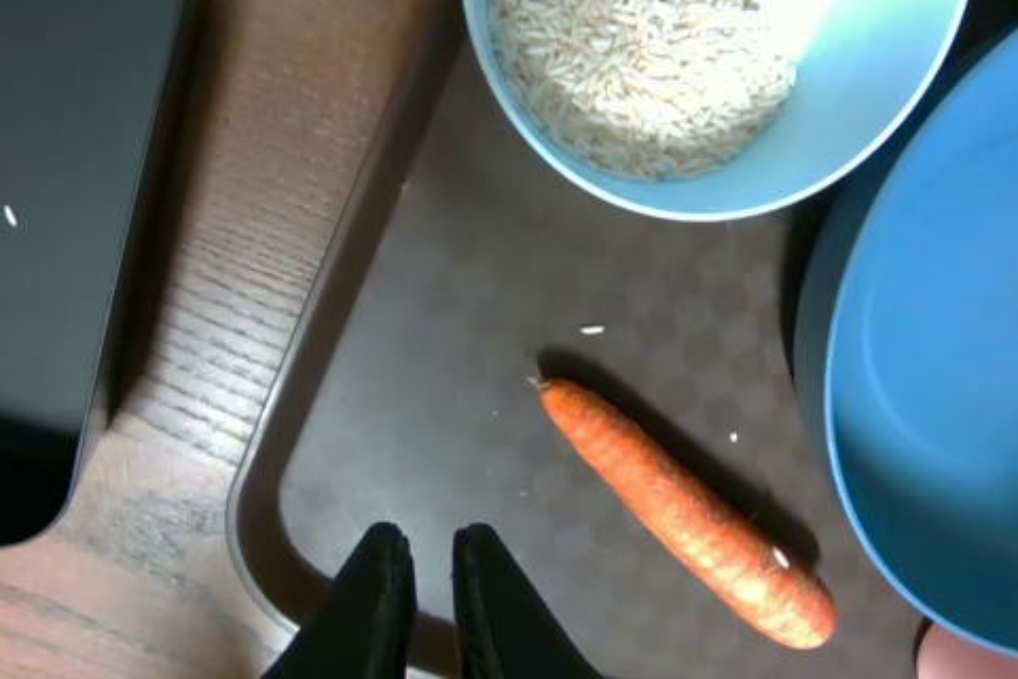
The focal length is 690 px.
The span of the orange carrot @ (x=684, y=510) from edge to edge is 2.3 centimeters.
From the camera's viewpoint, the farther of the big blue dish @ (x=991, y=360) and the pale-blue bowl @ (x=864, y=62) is the big blue dish.
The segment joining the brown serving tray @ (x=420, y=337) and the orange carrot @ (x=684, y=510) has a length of 9.9 centimeters.
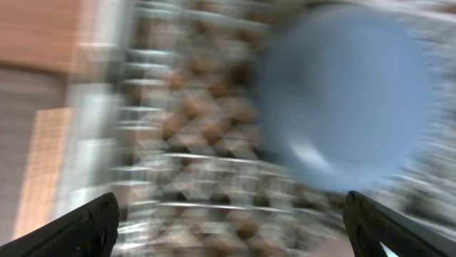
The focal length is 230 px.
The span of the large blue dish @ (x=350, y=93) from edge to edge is 16.7 centimeters.
